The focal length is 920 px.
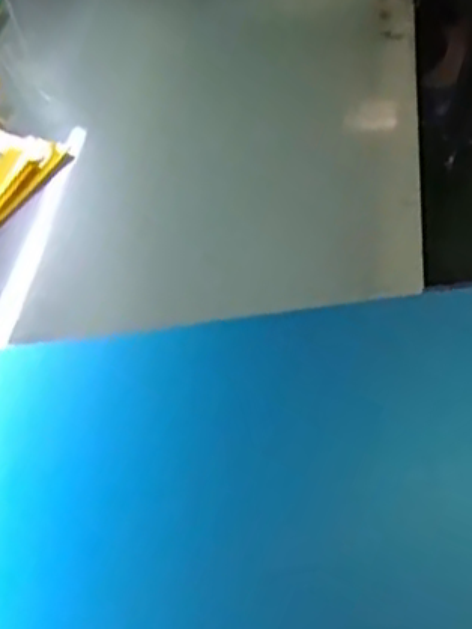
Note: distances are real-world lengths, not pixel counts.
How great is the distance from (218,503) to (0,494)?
0.138m

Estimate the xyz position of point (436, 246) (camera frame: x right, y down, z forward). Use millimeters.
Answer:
(483, -165, 2198)

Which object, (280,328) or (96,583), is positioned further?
(280,328)

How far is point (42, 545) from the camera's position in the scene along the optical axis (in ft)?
1.841

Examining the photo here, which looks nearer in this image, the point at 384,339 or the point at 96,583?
the point at 96,583

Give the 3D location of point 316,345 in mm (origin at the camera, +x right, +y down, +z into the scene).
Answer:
(53, 21, 610)

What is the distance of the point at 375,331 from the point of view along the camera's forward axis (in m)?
0.613

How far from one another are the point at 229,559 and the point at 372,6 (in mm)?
624

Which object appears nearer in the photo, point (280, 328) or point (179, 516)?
point (179, 516)

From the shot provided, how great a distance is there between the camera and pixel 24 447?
0.606 m

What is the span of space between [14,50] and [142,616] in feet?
2.940

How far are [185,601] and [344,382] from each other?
16.2 cm

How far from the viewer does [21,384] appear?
63.7 cm

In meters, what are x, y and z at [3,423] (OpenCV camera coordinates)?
(-0.151, 0.072, 0.620)

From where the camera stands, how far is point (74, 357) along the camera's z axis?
647 millimetres

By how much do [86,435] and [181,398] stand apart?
2.54 inches

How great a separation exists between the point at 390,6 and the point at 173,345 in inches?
18.58

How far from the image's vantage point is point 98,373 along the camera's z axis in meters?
0.632

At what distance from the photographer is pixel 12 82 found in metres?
1.253

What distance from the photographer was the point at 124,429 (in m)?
0.604

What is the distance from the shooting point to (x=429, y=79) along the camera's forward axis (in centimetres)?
191.0
